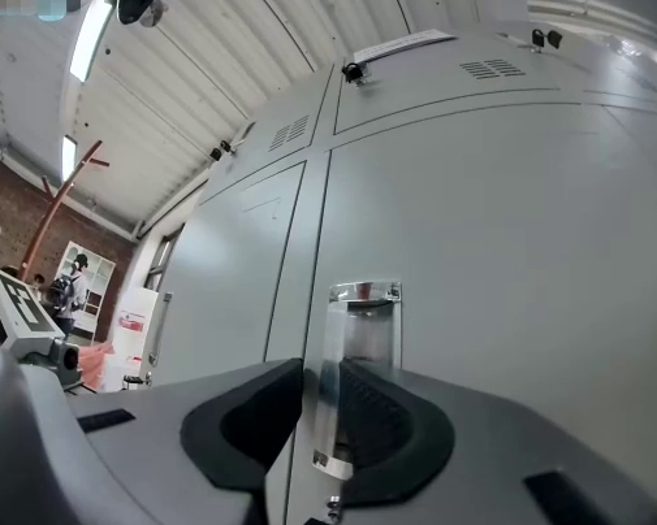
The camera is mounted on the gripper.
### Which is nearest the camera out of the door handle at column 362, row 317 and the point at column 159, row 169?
the door handle at column 362, row 317

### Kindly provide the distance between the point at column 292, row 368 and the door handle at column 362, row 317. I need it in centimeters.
4.9 cm

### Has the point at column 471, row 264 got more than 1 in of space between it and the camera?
yes

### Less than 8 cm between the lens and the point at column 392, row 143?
no

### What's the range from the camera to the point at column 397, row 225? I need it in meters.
0.117 m

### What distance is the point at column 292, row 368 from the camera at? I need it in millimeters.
94 mm

